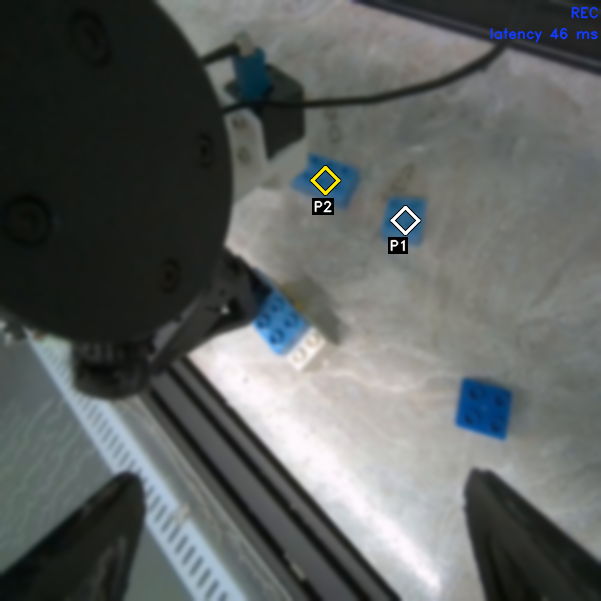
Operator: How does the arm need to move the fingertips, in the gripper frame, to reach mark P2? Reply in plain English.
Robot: Should be 22 mm to the right, 40 mm up and 251 mm forward.
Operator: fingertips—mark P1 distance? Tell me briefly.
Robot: My estimate: 226 mm.
